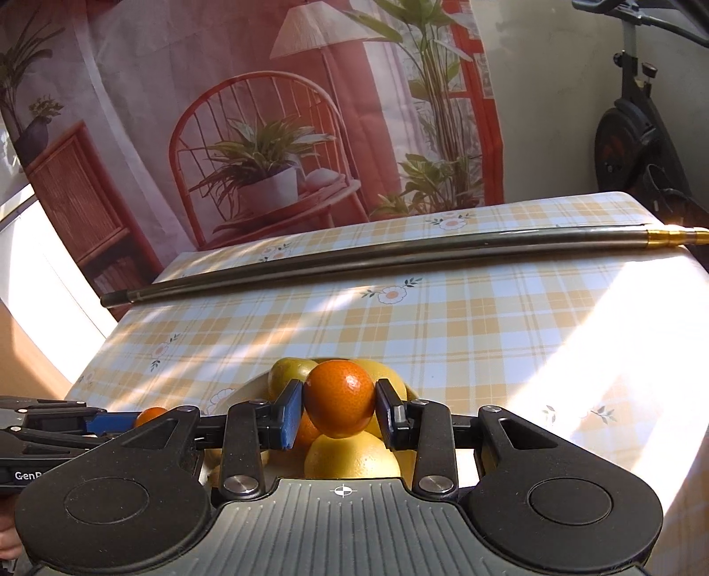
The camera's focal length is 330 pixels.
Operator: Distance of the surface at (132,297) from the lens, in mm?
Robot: The depth is 558 millimetres.
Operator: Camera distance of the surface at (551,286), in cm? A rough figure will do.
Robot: Roughly 29 centimetres.
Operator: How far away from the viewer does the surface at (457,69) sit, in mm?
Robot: Somewhere near 683 millimetres.
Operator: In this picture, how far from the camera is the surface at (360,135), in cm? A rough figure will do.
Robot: Around 73 centimetres.
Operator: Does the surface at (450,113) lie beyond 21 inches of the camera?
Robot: Yes
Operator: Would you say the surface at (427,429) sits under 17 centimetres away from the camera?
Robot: Yes
